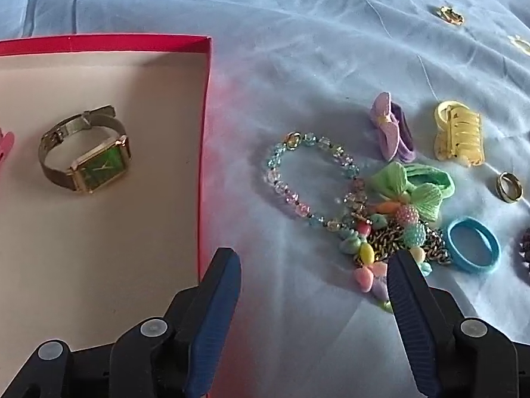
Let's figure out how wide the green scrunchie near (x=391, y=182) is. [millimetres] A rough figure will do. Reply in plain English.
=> About 39 millimetres, judging by the image.
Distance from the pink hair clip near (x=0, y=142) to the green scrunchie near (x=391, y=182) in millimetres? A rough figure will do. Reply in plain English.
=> 246 millimetres
